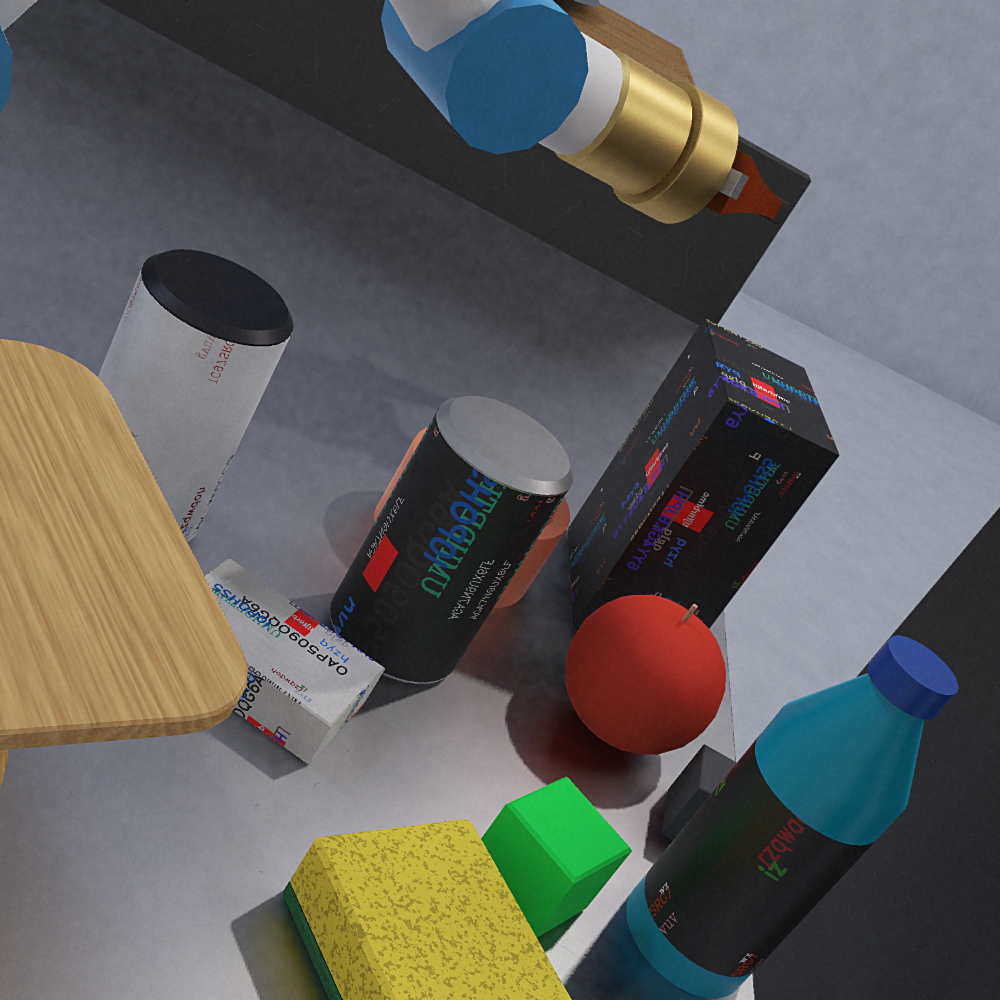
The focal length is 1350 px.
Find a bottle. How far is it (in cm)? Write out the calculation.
Pixel: (787, 822)
Endpoints: (653, 965), (937, 656)
Size in pixels = sqrt((937 - 653)**2 + (965 - 656)**2) = 420 px
Real size ~ 17.1 cm
Distance = focal length * real size / size in pixels = 1350 * 17.1 / 420 = 55.0 cm
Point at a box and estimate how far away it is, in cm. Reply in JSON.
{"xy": [291, 665], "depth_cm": 54.8}
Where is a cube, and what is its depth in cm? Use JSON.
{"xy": [554, 853], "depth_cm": 51.0}
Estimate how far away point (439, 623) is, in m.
0.590
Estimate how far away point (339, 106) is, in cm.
115.4
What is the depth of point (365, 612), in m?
0.597
